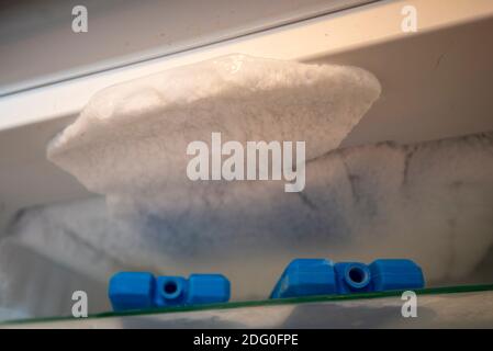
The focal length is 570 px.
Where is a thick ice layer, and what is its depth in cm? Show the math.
Pixel: (199, 108)
Edge pixels: (54, 160), (377, 81)
Span in the image = sqrt((377 - 54)**2 + (160 - 81)**2) = 333 px
True span ~ 22.0 cm
Depth = focal length * true span / span in the image = 570 * 22.0 / 333 = 37.7 cm
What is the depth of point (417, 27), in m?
0.344
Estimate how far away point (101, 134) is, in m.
0.384
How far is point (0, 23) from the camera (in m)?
0.422
